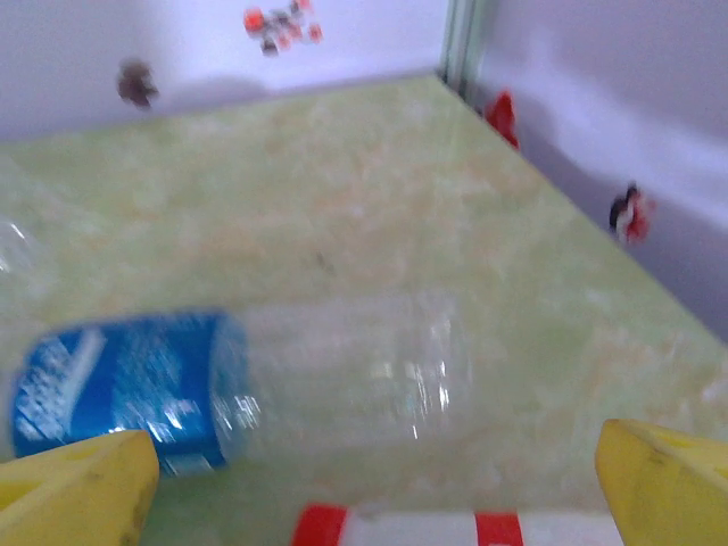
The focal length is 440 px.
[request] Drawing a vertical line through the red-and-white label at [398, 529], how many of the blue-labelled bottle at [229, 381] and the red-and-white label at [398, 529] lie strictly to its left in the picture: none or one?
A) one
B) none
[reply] A
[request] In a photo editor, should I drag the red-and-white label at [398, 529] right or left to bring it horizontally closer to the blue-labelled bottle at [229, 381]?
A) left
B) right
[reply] A
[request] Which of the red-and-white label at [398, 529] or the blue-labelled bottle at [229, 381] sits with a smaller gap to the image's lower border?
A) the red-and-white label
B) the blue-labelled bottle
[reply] A
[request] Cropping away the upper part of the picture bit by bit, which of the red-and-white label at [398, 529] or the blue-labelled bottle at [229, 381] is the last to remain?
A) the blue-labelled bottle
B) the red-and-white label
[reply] B
